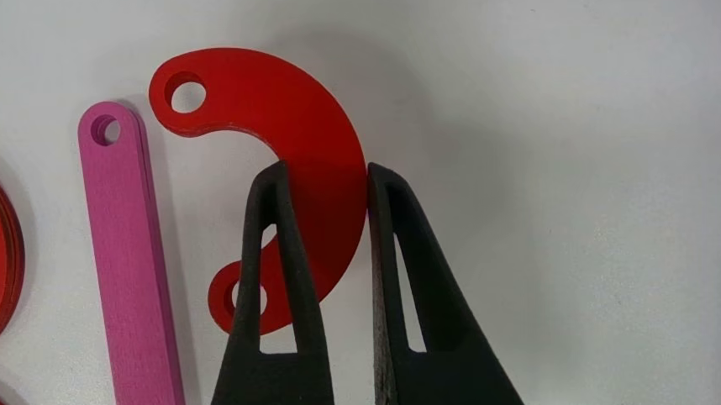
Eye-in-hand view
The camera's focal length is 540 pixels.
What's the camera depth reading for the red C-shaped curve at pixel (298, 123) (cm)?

Roughly 12.5 cm.

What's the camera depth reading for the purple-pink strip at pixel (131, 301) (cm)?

Roughly 14.5 cm.

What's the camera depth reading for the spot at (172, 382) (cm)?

Roughly 14.5 cm.

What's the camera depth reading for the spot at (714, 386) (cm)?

Roughly 14.5 cm.

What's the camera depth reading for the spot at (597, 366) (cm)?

Roughly 14.7 cm.

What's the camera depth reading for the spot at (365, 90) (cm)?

Roughly 15.2 cm.

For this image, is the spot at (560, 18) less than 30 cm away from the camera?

Yes.

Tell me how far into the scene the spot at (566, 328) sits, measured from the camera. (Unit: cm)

I'd estimate 14.7 cm.

